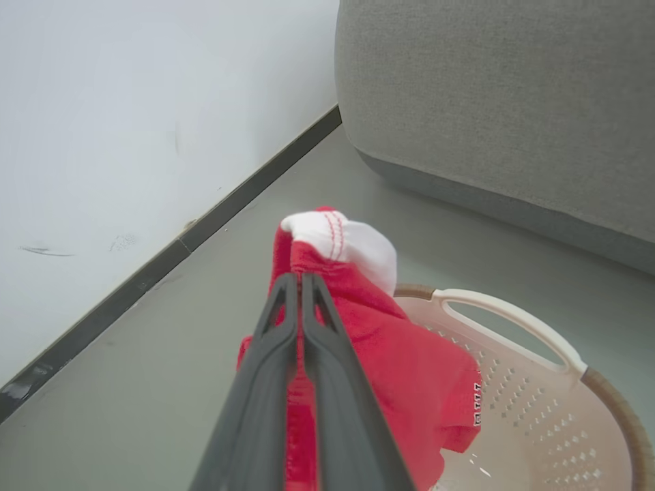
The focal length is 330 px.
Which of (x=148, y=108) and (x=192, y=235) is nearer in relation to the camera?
(x=148, y=108)

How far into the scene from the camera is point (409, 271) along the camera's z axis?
0.52 m

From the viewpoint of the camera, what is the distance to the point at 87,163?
0.47m

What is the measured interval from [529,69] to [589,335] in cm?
32.0

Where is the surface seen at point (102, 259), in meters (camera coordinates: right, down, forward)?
(-0.390, 0.024, 0.541)

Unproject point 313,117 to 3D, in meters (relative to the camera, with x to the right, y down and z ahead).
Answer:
(-0.032, -0.294, 0.771)

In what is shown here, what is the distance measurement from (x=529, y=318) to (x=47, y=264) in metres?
0.64

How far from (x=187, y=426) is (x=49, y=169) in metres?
0.42

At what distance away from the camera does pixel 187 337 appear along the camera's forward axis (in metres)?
0.53

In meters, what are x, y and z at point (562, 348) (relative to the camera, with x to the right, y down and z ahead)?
(0.168, 0.074, 0.236)

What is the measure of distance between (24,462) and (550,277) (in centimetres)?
83.1

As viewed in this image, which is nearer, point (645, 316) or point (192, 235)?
point (645, 316)

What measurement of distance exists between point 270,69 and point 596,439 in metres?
0.70

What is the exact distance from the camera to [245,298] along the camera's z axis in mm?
556

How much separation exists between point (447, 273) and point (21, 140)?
625mm

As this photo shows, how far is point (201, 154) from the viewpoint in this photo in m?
0.60

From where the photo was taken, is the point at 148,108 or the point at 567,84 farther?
the point at 148,108

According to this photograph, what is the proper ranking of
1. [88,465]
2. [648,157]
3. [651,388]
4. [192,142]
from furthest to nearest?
[192,142]
[88,465]
[651,388]
[648,157]

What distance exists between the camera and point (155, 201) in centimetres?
57.3

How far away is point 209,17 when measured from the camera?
52.0 centimetres

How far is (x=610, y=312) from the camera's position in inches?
16.42

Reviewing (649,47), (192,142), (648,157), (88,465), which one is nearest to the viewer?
(649,47)

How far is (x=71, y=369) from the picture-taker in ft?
1.75
